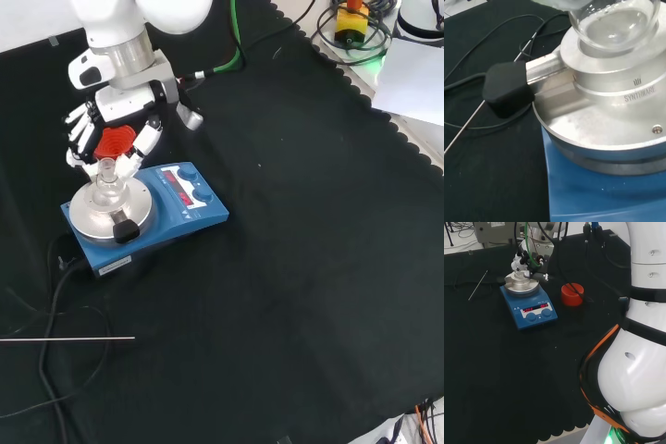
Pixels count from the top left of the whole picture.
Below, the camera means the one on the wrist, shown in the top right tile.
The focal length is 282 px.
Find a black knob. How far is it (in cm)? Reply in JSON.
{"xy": [507, 88], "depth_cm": 18.5}
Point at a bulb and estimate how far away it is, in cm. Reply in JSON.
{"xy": [613, 20], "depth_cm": 17.8}
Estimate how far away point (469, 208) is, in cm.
27.4
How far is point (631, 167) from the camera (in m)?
0.171
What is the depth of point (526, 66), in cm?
19.8
